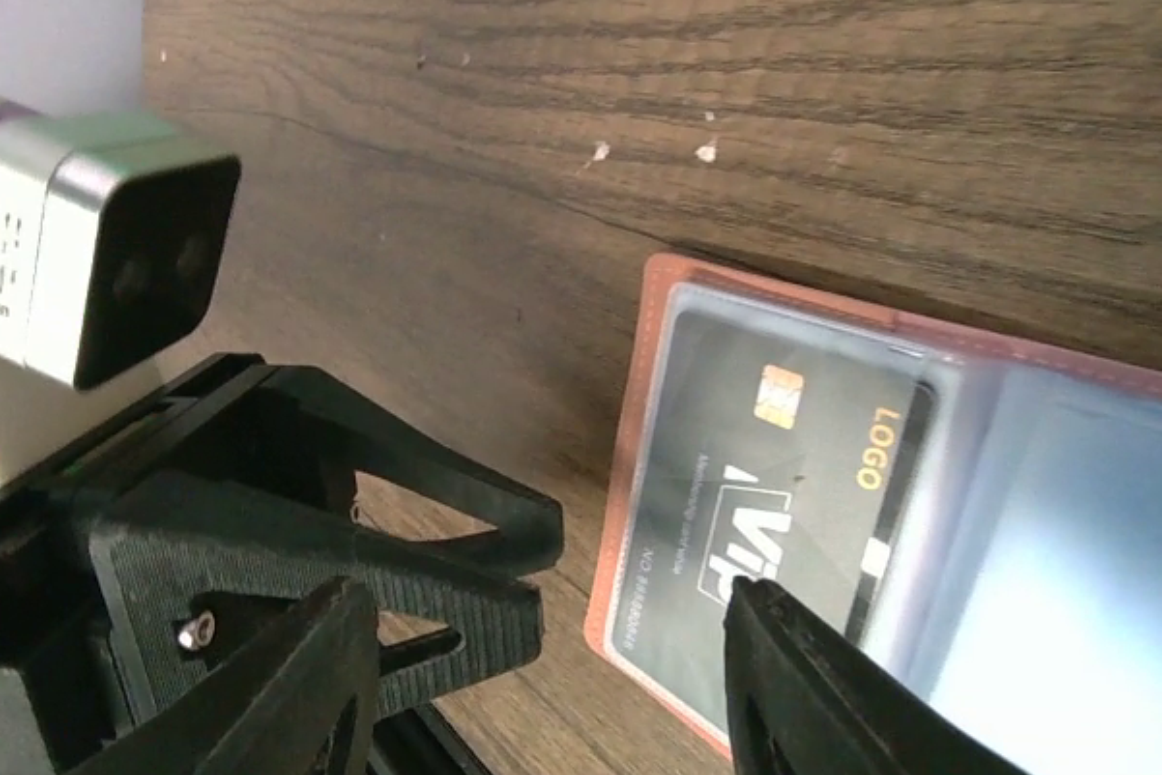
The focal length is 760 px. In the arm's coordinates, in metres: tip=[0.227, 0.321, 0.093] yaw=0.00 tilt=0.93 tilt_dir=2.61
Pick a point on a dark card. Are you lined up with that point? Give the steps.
Dark card: at (782, 447)
Spot straight below the gripper: (831, 531)
Offset right in the picture ~ -0.009 m
Offset up in the picture ~ 0.015 m
Picture right, in the arm's axes = (cos(yaw), sin(yaw)) = (cos(0.00), sin(0.00)) = (1.000, 0.000)
Picture up, in the arm's axes = (-sin(yaw), cos(yaw)) = (0.000, 1.000)
Move = offset right * picture right + offset up * picture up = -0.009 * (1.000, 0.000) + 0.015 * (0.000, 1.000) = (-0.009, 0.015) m
Goal = tip + move = (0.227, 0.321) + (-0.009, 0.015) = (0.218, 0.336) m
Distance to move = sqrt((-0.009)**2 + 0.015**2) = 0.017 m
Lined up (within 0.02 m)? 0.017 < 0.02, so yes
